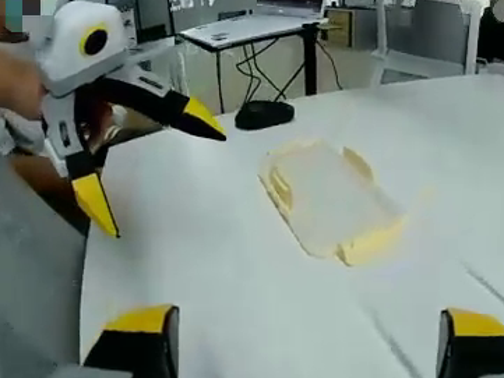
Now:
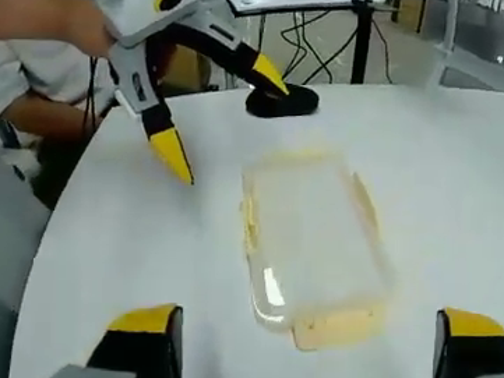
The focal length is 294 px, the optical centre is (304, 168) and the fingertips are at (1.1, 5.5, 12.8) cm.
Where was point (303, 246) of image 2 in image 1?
[323, 201]
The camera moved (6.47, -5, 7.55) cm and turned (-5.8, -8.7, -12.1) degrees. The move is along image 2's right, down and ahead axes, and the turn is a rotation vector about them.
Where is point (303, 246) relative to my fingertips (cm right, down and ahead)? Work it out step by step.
Same point in image 1: (323, 201)
Lens distortion: small
With the camera's turn undone = (323, 201) rotated by (5.8, 8.7, 12.1) degrees = (364, 180)
Shift in y = 180 - 246 = -66 px
Pixels from centre = 180 - 168 = 12 px
Depth = (focal length · move down - pixels from centre · move ahead) / shift = (294 · (-5) - 12 · 7.55) / (-66) = (-1470 - 90.6) / (-66) = -1560.6 / (-66) = 23.6 cm
Right of the camera = (x - centre x) · depth / focal length = (303 - 304) · 23.6 / 294 = -0.1 cm
Down from the camera = (y - centre y) · depth / focal length = (246 - 168) · 23.6 / 294 = 6.3 cm
From the fingertips = (right, down, depth) - fingertips = (-0.1, 6.3, 23.6) - (1.1, 5.5, 12.8) = (-1.2, 0.8, 10.8) cm
Between the fingers? no
